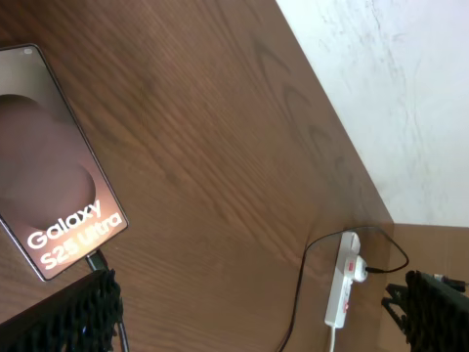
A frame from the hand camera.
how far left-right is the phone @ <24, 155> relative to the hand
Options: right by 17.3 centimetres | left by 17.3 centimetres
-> left by 17.3 centimetres
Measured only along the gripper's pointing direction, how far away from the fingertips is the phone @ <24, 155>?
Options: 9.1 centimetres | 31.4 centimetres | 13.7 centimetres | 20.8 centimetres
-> 13.7 centimetres
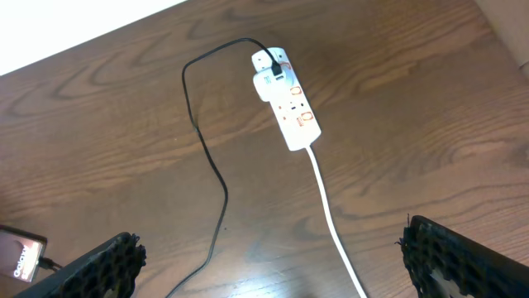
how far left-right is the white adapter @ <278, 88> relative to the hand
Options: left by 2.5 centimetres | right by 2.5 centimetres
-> right by 2.5 centimetres
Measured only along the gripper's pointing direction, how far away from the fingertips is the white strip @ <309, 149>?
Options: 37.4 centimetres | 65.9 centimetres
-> 37.4 centimetres
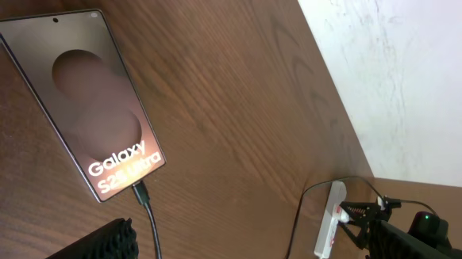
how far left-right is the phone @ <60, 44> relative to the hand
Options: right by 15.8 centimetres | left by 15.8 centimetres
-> left by 15.8 centimetres
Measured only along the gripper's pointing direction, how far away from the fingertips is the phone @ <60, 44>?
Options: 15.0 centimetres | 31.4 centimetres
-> 15.0 centimetres
